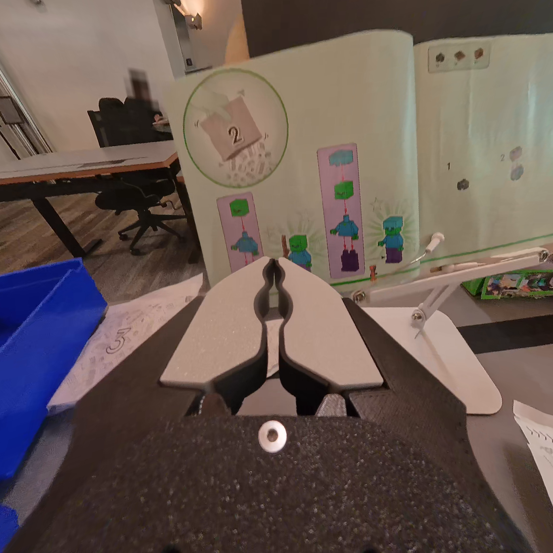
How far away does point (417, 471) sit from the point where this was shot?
approx. 1.8 inches
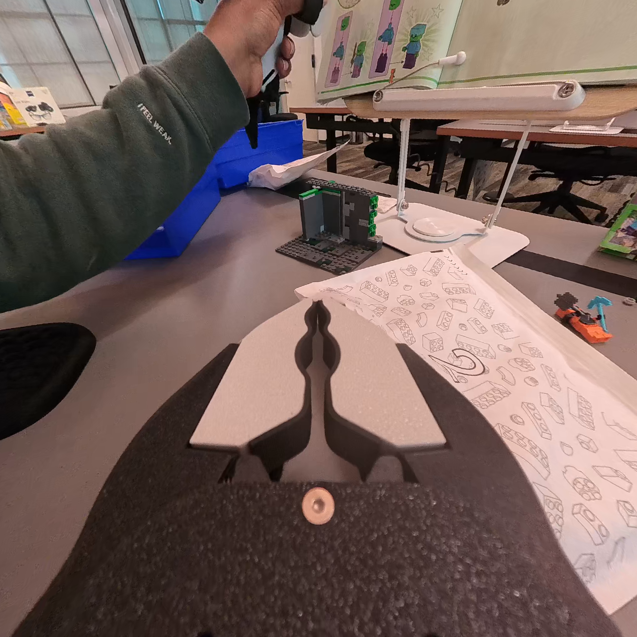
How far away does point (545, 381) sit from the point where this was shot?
approx. 7.4 inches
